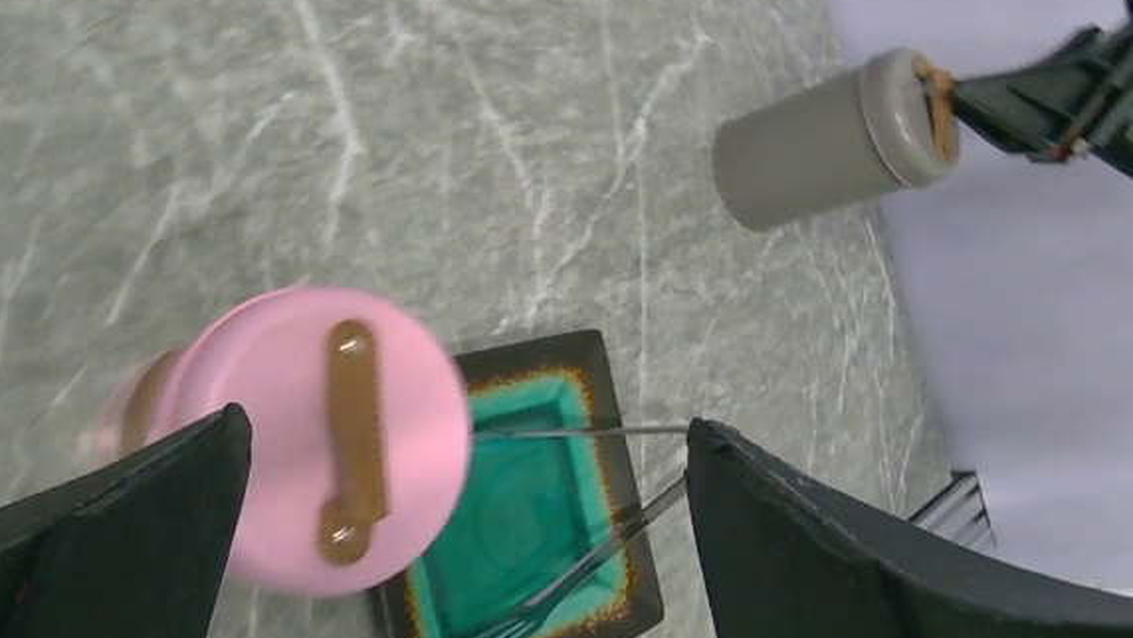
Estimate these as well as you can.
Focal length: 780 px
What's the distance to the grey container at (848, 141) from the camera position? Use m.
0.580
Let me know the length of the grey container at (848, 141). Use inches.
6.6
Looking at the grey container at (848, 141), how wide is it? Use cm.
9.8
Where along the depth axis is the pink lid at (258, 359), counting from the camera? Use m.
0.248
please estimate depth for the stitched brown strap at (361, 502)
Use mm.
253
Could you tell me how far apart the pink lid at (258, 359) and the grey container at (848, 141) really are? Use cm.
50.1
